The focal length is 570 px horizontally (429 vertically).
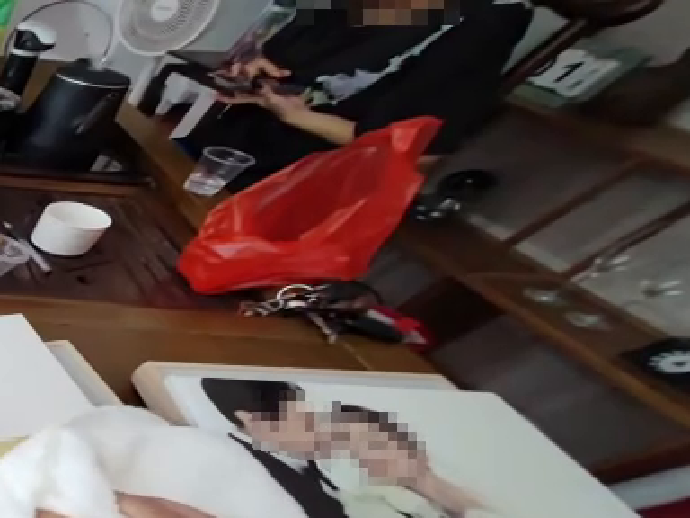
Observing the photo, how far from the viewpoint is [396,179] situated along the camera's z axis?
0.820 m

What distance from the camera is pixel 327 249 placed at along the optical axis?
33.88 inches

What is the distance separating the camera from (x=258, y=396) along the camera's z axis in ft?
1.753

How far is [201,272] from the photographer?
0.823 metres

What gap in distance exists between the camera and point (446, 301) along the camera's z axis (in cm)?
226.0

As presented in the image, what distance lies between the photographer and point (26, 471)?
0.295 metres
